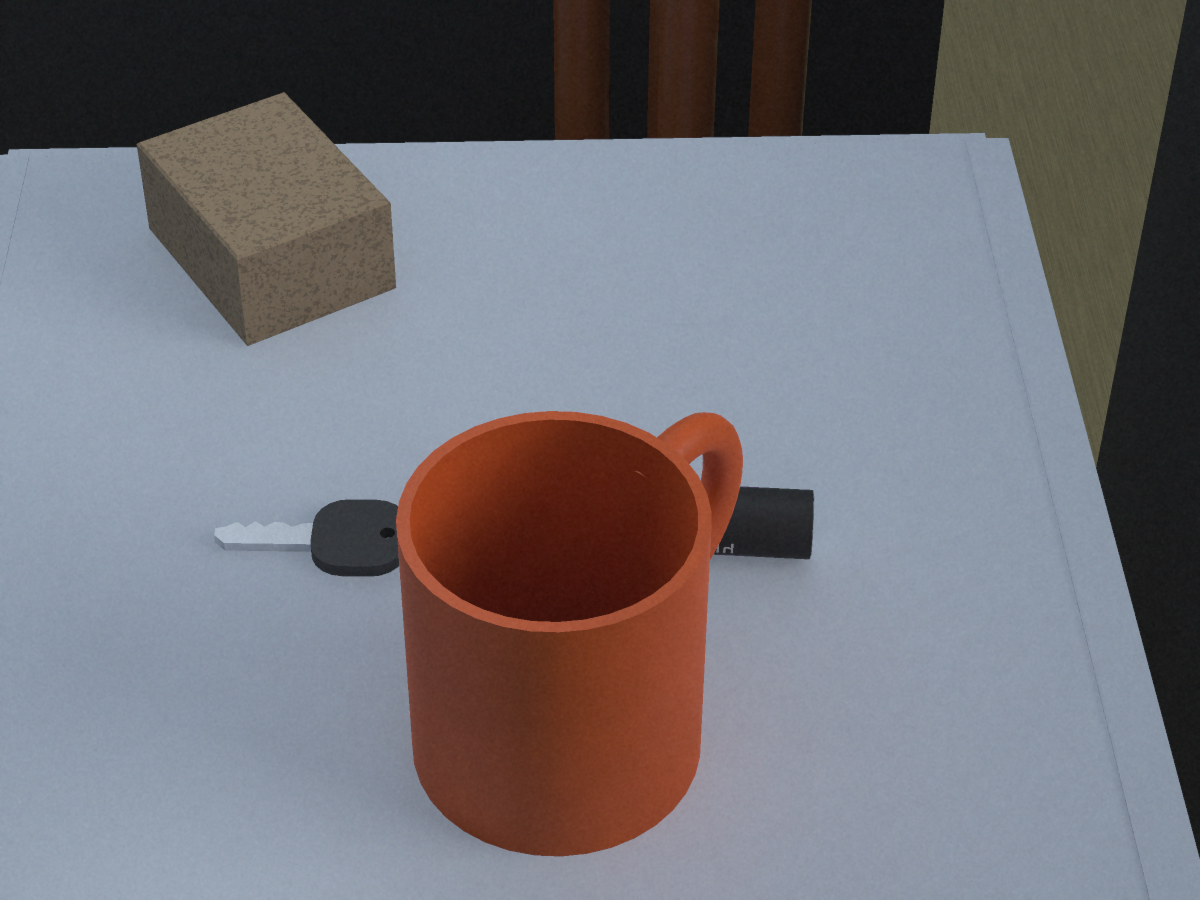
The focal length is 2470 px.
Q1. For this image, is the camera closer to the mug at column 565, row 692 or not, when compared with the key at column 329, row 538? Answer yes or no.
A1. Yes.

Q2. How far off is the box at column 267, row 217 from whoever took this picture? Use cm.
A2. 70.4 cm.

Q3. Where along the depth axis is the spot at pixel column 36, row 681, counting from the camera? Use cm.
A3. 61.9 cm.

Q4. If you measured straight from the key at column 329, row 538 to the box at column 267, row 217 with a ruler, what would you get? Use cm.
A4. 10.7 cm.

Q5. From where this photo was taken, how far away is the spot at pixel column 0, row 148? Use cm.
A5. 140.0 cm.

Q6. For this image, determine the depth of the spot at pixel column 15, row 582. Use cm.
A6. 64.4 cm.

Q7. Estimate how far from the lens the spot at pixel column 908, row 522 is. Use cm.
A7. 66.2 cm.

